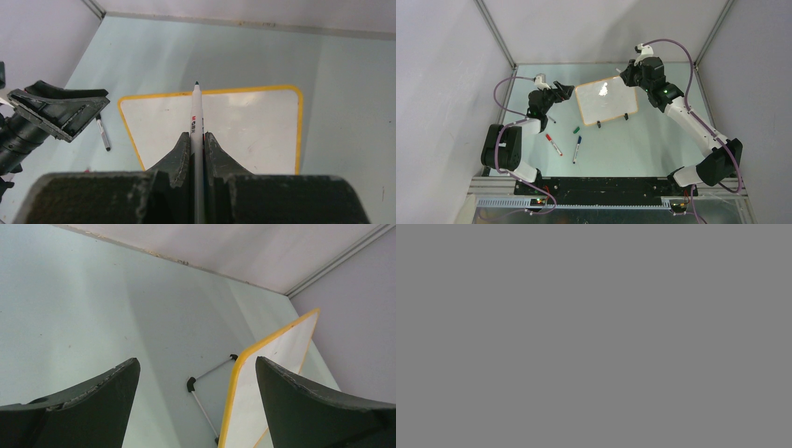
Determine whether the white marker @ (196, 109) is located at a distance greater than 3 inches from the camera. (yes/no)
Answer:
Yes.
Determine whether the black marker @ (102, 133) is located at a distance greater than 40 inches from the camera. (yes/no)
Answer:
No.
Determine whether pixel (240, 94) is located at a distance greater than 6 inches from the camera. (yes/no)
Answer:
Yes.
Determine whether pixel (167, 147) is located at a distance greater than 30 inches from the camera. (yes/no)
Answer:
No.
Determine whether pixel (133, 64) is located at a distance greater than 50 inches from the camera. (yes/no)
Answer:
No.
